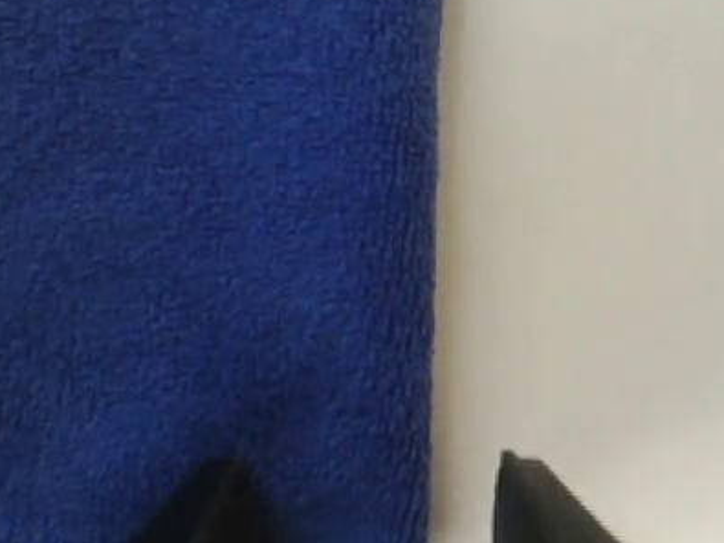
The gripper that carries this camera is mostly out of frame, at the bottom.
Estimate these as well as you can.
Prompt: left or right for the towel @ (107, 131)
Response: left

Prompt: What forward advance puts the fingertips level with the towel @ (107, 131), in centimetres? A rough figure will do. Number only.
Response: 3

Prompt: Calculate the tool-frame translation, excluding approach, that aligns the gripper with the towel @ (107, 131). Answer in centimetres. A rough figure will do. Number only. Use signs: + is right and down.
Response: [-4, -5]

